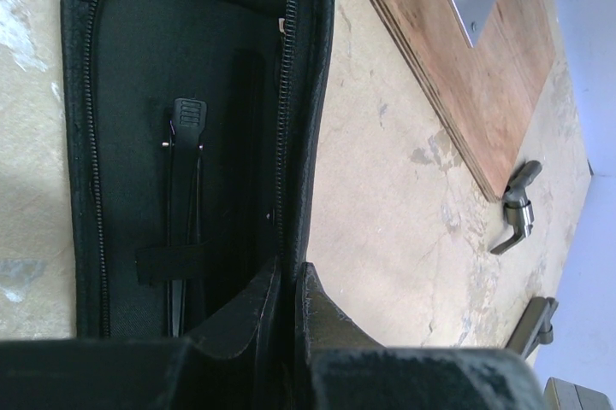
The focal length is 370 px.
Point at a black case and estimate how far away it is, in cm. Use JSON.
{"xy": [233, 55], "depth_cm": 18.3}
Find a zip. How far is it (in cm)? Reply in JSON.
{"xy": [104, 328], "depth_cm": 16.2}
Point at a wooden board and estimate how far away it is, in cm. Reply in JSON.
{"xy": [480, 81], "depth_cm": 33.9}
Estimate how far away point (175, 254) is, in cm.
17.5
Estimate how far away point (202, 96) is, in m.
0.178
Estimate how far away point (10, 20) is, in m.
0.128
